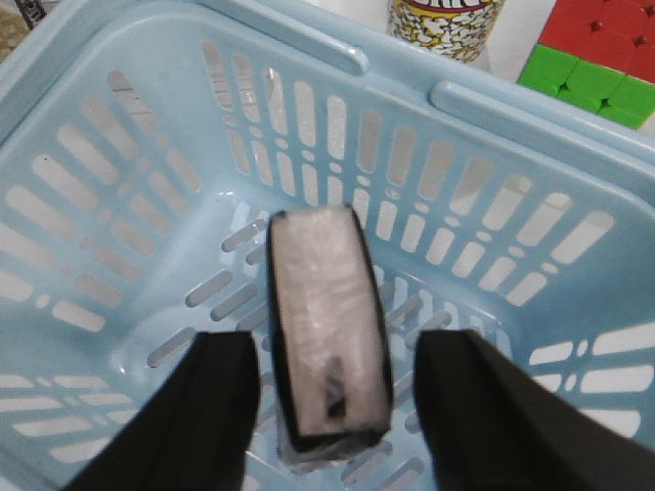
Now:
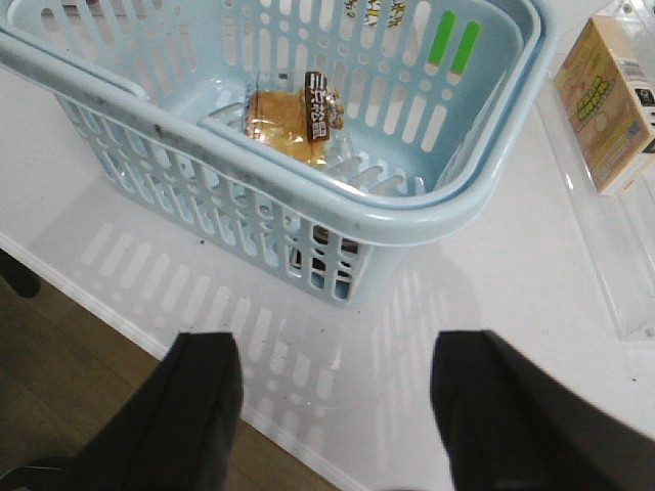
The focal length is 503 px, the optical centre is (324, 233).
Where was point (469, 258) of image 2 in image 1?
hidden
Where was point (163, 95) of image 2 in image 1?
[159, 236]
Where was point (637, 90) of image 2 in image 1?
out of view
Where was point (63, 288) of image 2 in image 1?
out of view
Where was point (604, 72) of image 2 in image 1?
out of view
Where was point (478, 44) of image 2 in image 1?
[611, 236]
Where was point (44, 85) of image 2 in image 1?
out of view
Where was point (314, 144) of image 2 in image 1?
hidden
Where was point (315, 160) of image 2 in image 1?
hidden
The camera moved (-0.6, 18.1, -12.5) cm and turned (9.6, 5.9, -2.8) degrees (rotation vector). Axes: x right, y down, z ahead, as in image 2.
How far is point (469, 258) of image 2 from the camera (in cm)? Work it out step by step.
Match in image 1: hidden, so can't triangulate
Depth by eye ≈ 43.3 cm
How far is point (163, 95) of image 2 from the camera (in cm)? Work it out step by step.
Match in image 1: (159, 236)
Lens distortion: small
Without the rotation = (159, 236) rotated by (-9.6, -5.9, 2.8) degrees = (94, 313)
Shift in y = 313 − 95 = 218 px
Pixels from centre = 313 − 233 = 80 px
Depth = (focal length × move down − pixels from centre × move ahead) / shift = (503 × 18.1 − 80 × (-12.5)) / 218 = (9104.3 − (-1000)) / 218 = 10104.3 / 218 = 46.3 cm
